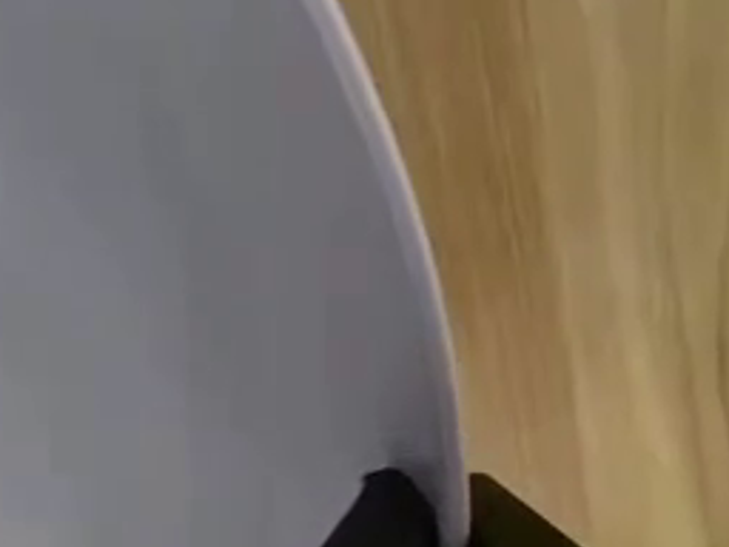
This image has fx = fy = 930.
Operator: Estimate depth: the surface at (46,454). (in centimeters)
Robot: About 14 cm
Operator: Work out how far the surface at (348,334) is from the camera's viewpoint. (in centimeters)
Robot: About 12 cm
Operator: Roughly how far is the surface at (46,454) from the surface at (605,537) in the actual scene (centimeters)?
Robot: About 9 cm
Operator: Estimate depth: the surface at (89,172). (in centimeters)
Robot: About 12 cm
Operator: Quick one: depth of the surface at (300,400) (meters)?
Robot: About 0.12 m
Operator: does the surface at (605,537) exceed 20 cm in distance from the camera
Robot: Nope
